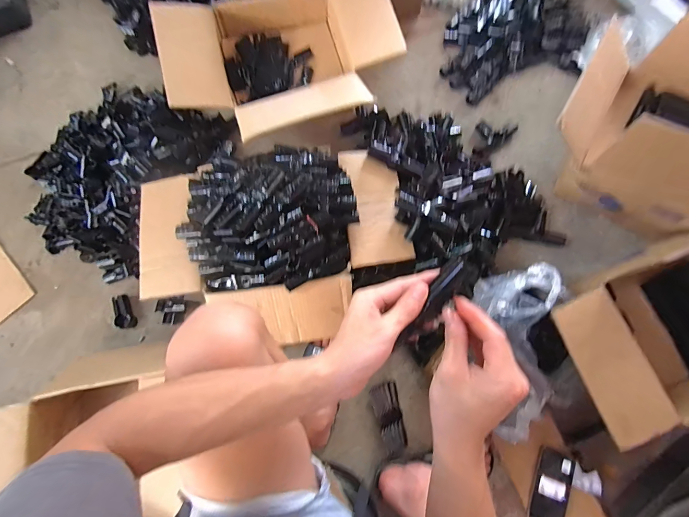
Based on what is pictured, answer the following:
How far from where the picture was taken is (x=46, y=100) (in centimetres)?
92.5

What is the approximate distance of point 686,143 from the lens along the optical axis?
704 mm

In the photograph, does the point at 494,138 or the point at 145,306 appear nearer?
the point at 145,306

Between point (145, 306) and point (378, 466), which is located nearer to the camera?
point (378, 466)

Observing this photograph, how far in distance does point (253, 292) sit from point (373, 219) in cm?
29.4

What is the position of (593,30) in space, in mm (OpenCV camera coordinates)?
(704, -645, 922)

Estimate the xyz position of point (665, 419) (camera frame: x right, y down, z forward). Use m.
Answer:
(0.588, 0.295, 0.596)

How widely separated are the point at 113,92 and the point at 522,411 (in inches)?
49.87

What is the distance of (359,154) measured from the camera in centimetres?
73.3

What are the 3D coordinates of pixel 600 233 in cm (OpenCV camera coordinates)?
(63.8, -6.3, 81.3)

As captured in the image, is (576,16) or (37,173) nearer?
(37,173)

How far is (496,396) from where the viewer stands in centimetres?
28.0

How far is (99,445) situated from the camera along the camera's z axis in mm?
287

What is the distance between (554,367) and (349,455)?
1.583 feet

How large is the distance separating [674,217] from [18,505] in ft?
3.75

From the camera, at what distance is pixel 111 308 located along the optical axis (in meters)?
0.79

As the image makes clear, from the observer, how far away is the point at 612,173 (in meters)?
0.81

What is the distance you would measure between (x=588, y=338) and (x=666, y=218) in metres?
0.40

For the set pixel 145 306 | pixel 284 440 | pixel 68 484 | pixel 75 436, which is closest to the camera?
pixel 68 484

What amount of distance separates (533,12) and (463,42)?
8.00 inches

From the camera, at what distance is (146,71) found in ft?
3.20

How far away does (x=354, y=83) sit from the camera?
31.39 inches

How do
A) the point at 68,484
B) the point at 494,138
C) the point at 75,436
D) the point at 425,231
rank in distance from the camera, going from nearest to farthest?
the point at 68,484, the point at 75,436, the point at 425,231, the point at 494,138
